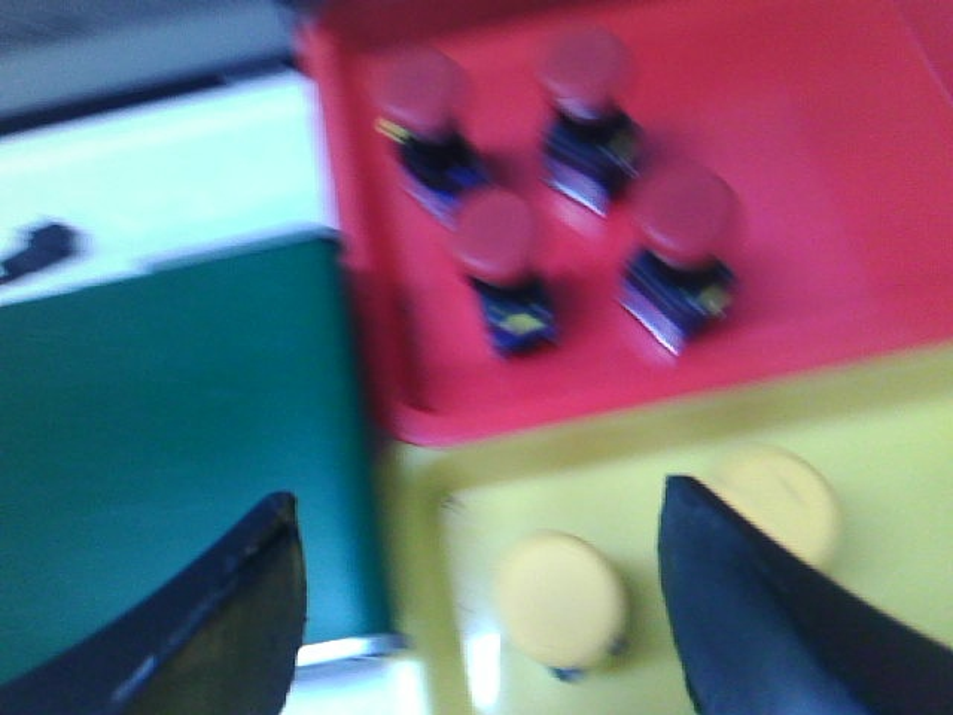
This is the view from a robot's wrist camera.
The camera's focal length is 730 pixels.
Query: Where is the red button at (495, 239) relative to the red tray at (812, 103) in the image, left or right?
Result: left
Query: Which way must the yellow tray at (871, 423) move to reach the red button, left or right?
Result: left
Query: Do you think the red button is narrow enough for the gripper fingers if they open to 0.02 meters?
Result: No.
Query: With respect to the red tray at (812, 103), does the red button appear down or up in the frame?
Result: down
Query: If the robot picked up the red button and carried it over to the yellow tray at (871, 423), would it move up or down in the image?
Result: down
